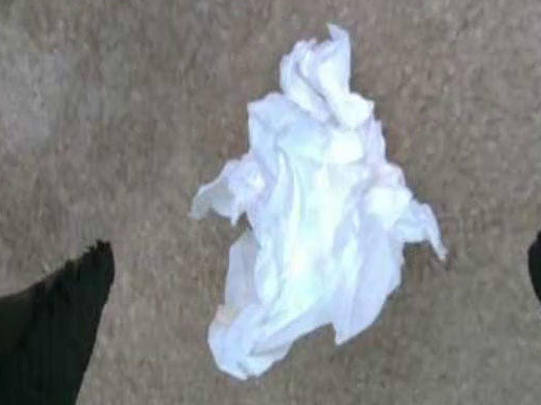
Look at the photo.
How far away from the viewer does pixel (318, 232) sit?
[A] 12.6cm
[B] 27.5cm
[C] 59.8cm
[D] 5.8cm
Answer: [A] 12.6cm
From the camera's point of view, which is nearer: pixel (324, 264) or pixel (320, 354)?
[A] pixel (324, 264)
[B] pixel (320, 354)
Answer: [A] pixel (324, 264)
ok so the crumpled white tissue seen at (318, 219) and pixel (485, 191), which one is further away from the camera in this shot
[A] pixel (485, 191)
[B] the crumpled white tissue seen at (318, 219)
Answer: [A] pixel (485, 191)
